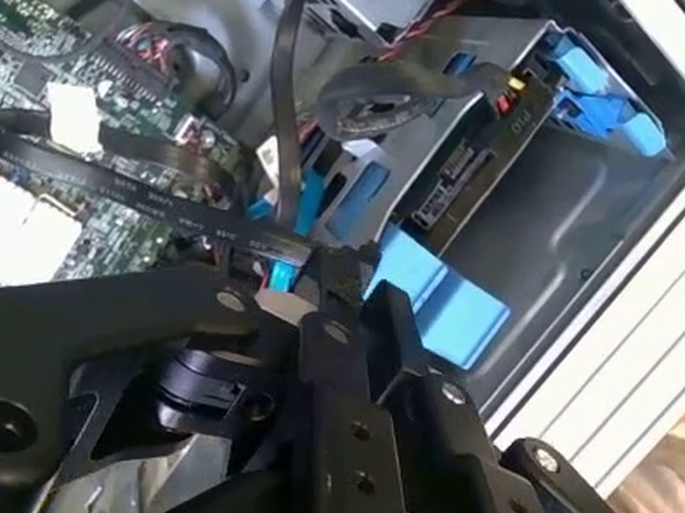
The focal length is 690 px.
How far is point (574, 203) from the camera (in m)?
0.256
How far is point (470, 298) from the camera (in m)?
0.223
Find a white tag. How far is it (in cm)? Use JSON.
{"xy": [75, 113], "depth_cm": 19.2}
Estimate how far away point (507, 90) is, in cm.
19.5
